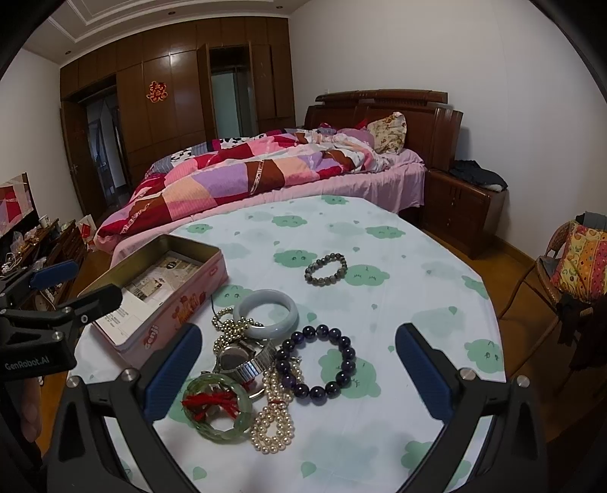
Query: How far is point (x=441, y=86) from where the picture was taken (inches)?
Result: Depth: 45.7 inches.
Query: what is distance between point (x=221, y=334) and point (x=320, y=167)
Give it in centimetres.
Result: They're about 113.6 centimetres apart.
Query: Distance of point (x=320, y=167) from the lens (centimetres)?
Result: Maybe 119.5 centimetres.
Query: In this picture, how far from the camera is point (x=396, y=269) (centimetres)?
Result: Its depth is about 30.7 centimetres.
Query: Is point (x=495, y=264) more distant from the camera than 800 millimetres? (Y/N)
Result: Y
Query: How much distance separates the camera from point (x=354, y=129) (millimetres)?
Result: Maybe 1574 millimetres.
